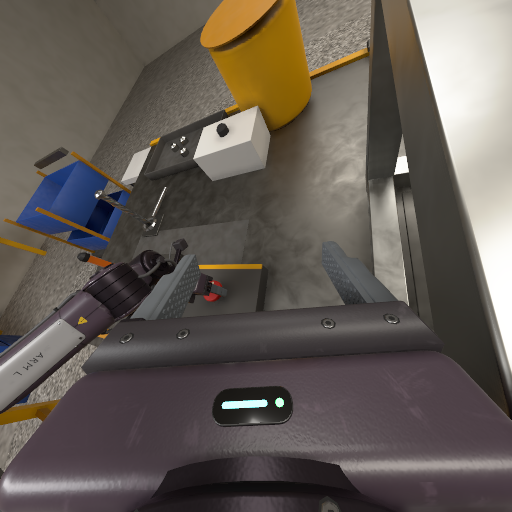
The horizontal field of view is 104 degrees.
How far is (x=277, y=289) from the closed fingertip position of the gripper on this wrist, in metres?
0.423

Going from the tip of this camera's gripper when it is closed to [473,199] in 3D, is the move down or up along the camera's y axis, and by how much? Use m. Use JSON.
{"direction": "up", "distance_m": 0.022}

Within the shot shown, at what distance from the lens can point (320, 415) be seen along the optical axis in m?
0.044

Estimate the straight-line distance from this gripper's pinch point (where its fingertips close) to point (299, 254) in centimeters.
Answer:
43.9

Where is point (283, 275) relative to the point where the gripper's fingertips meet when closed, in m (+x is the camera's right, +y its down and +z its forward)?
(0.077, 0.054, 0.417)

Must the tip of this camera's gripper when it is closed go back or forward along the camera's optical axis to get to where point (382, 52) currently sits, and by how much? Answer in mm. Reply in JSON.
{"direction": "forward", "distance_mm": 134}

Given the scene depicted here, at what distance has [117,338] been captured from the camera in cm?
7.2

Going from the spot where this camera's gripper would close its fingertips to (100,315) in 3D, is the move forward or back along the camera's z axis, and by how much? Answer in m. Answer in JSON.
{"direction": "forward", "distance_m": 0.140}

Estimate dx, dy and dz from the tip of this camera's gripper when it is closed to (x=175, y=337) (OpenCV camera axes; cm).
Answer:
(-3.1, 2.6, -9.4)

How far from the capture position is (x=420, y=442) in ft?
0.127

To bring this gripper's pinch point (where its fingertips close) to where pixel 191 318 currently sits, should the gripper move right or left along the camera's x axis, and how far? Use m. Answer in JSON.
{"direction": "left", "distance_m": 0.027}

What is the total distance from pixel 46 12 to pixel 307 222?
7.575 metres

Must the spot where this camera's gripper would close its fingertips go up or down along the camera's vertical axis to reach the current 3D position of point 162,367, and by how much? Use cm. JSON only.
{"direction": "down", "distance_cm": 3.2}

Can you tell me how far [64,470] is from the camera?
0.135ft

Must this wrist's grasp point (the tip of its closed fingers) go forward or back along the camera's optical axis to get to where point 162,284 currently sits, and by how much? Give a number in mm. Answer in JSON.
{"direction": "back", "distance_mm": 39}

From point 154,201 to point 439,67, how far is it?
1.162 m

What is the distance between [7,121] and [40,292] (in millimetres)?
3241

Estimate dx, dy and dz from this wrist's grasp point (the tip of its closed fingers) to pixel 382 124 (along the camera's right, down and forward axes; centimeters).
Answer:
(24.5, -25.9, 22.8)

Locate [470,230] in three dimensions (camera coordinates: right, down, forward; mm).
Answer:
(72, -9, 67)

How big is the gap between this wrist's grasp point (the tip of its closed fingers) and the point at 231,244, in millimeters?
554
